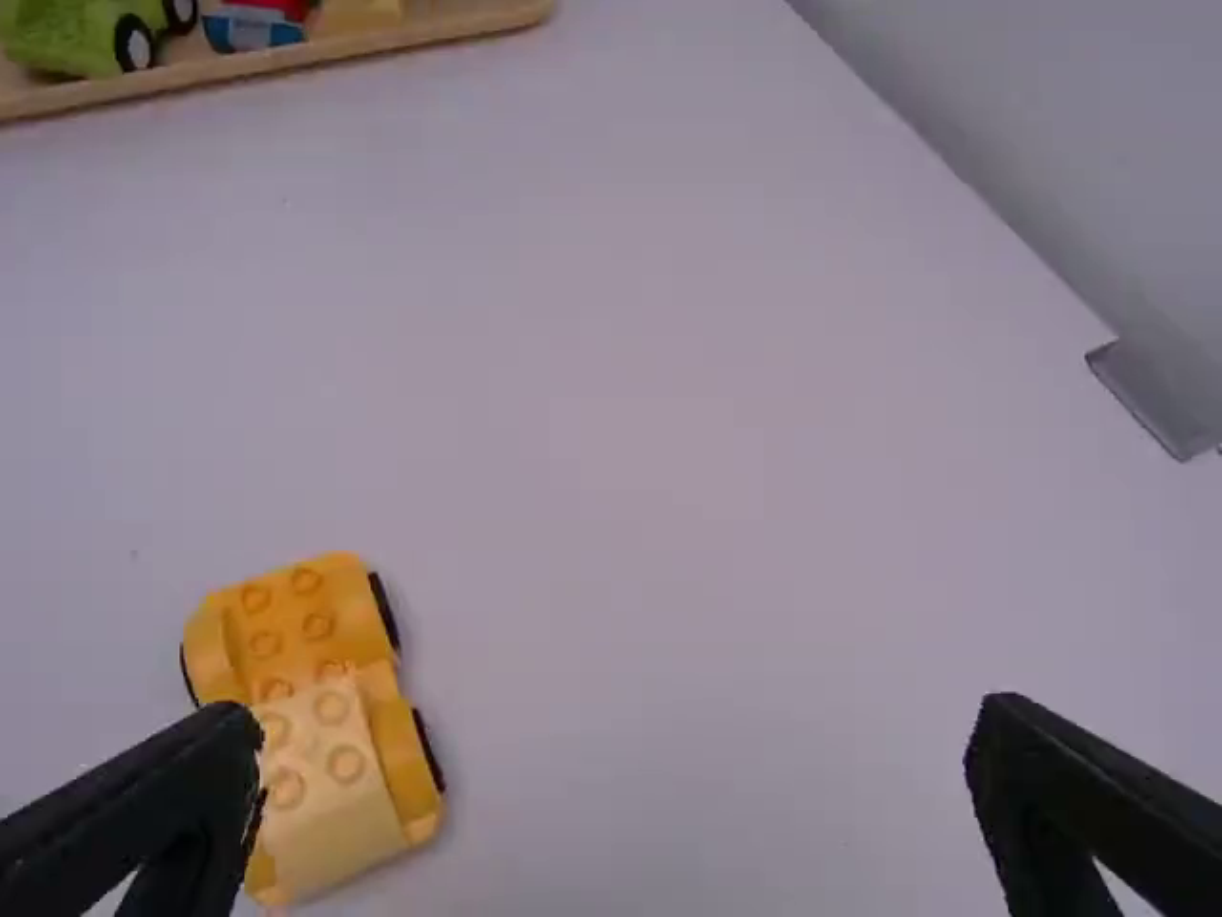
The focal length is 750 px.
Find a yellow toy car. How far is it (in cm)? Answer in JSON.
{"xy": [294, 644], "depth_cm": 23.1}
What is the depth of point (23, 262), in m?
0.317
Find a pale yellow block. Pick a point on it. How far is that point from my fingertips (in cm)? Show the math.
Where the fingertips would meet: at (618, 742), depth ≈ 9.5 cm
Pale yellow block: at (333, 826), depth ≈ 19.4 cm
Ahead = object depth - fingertip depth = 19.4 - 9.5 = 9.9 cm
Right of the fingertips ≈ -7.4 cm
Down from the fingertips ≈ 5.9 cm
Straight-line distance = √(ahead² + right² + down²) = √(9.9² + (-7.4)² + 5.9²) = 13.7 cm
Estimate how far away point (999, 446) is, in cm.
32.8
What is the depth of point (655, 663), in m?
0.262
